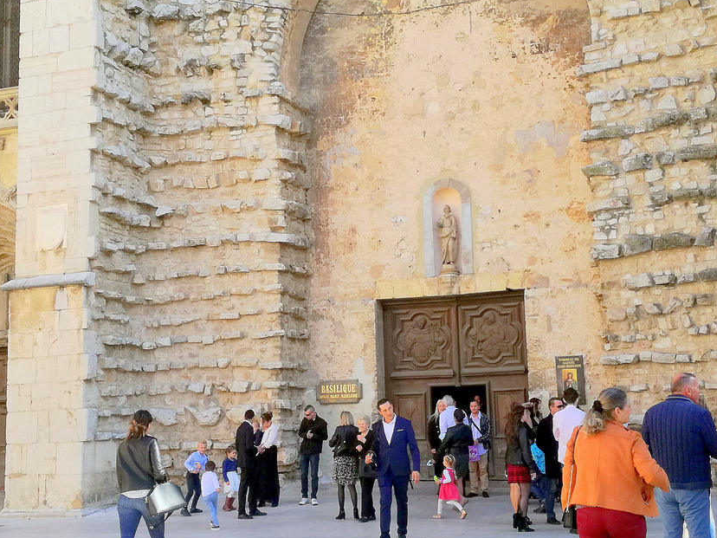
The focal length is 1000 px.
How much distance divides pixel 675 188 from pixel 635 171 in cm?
65

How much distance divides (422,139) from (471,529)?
293 inches

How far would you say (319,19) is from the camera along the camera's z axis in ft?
58.0

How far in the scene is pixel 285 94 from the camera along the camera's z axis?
1660 centimetres

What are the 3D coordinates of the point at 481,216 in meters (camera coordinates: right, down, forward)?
(1.99, -0.85, 16.19)

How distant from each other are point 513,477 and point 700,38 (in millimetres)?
7064

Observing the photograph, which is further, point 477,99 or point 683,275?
point 477,99

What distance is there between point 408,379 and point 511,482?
18.9 ft

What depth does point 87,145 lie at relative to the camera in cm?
1550

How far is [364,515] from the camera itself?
1259cm

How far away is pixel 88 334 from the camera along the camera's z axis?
15132mm

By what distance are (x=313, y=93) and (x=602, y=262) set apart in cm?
605

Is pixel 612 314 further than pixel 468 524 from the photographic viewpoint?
Yes

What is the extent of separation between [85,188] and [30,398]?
10.8 ft

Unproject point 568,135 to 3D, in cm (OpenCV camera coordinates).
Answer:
(331, -210, 1576)

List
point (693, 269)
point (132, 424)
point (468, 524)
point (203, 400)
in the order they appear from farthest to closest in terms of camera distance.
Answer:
point (203, 400), point (693, 269), point (468, 524), point (132, 424)

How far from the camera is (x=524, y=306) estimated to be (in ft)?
52.0

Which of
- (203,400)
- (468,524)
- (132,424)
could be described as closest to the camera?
(132,424)

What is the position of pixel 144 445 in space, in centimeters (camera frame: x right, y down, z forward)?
(-169, 139, 792)

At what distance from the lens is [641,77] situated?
14504mm

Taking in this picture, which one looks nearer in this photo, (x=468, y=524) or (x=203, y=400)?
(x=468, y=524)

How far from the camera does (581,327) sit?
15.3m

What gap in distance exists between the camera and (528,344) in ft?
50.9
